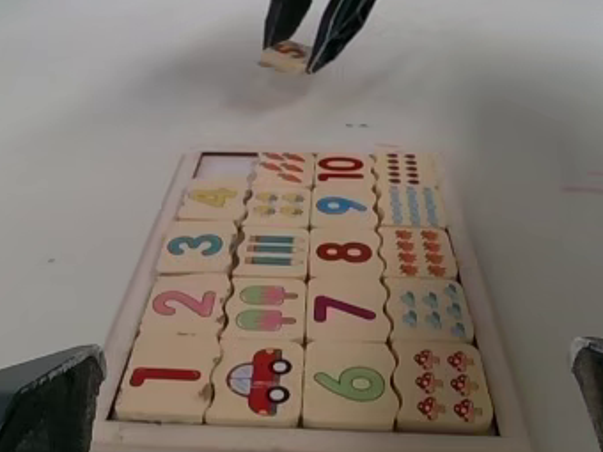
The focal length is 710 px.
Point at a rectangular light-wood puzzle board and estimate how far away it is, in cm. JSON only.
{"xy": [304, 319], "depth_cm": 24.2}
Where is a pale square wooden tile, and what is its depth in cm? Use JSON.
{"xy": [165, 383], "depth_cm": 21.4}
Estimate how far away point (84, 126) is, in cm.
38.3
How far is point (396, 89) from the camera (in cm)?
42.8
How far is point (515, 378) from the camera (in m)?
0.223
